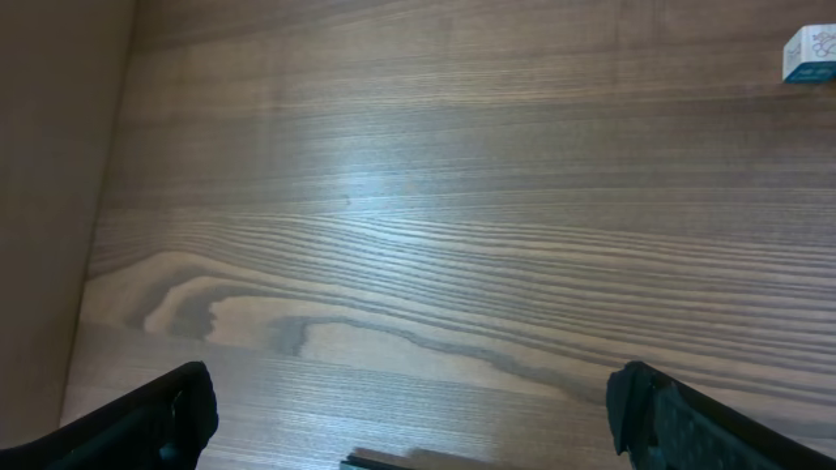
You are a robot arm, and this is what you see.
Q: alignment move for the white cube at pixel x=811, y=46?
a. left 30.1 cm, down 6.1 cm
b. right 30.1 cm, up 6.1 cm
c. left 30.1 cm, up 6.1 cm
d. right 30.1 cm, down 6.1 cm
A: b
Q: Give the along-axis distance from the fingertip plane to the white cube at pixel x=811, y=46.
a. 28.4 cm
b. 58.7 cm
A: a
